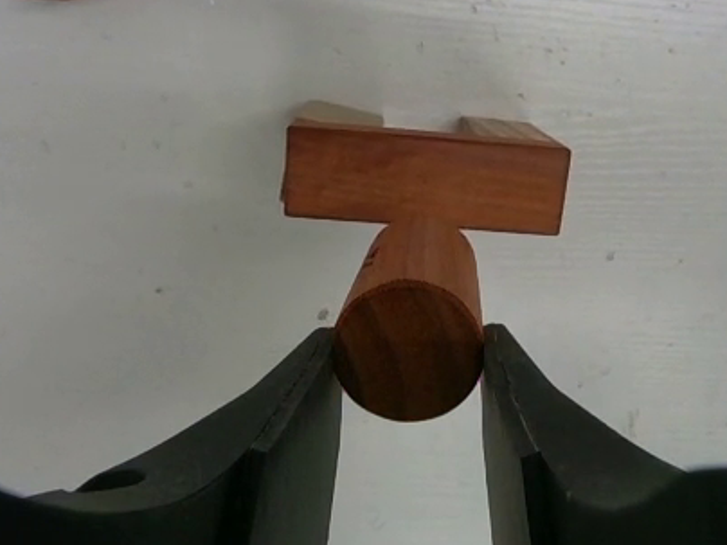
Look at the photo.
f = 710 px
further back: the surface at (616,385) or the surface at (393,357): the surface at (616,385)
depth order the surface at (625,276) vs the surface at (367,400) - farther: the surface at (625,276)
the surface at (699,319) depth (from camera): 315 millimeters
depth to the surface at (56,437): 340 millimeters
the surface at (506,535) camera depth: 104 millimeters
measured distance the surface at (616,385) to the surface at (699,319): 49 millimeters
